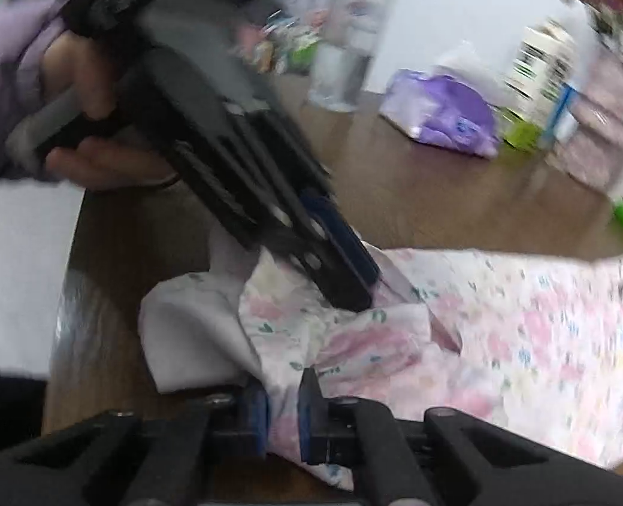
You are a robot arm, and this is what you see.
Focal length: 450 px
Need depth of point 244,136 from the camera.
17.0 cm

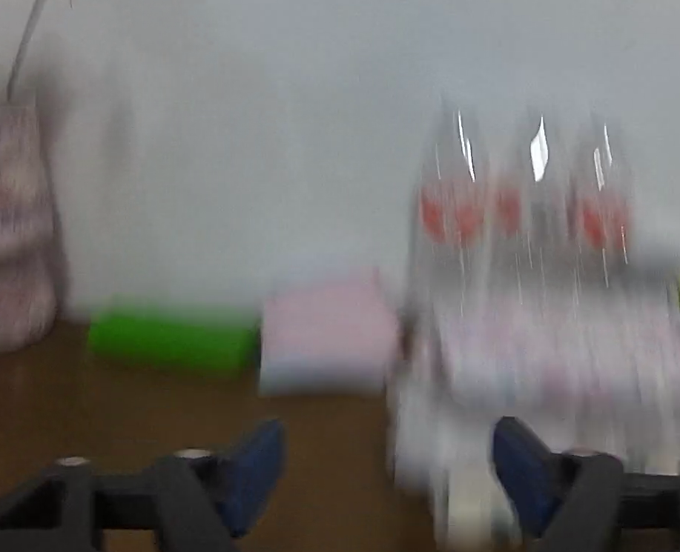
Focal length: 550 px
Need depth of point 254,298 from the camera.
58.0 cm

